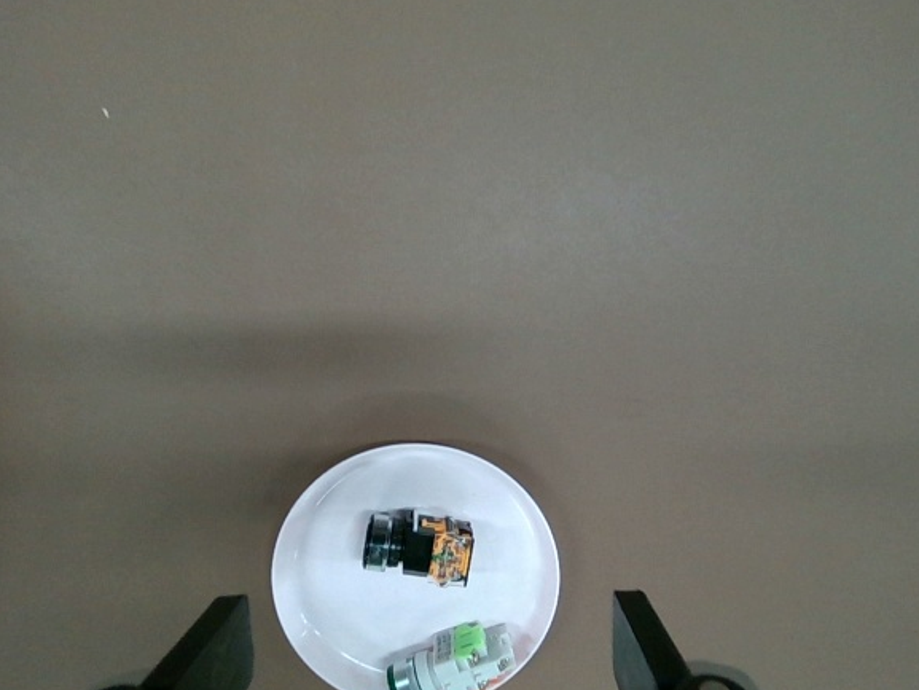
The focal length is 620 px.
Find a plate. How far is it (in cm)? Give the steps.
Location: (349, 617)
Endpoints: (271, 576), (558, 576)
Apparent size = 558 - 271 = 287 px
Physical size ~ 18.4 cm
Depth = focal length * physical size / apparent size = 620 * 18.4 / 287 = 39.7 cm
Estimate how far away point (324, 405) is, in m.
0.392
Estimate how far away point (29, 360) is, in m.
0.381
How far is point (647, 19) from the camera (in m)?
0.359
